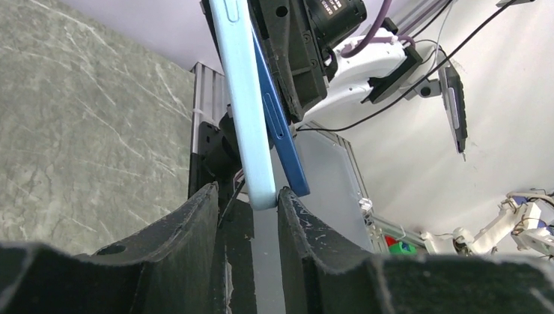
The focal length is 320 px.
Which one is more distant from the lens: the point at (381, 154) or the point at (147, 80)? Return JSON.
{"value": "point at (381, 154)"}
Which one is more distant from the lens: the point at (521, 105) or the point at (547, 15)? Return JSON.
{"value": "point at (521, 105)"}
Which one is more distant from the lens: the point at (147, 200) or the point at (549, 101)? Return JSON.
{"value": "point at (549, 101)"}
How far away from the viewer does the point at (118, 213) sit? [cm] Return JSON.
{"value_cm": 40.9}
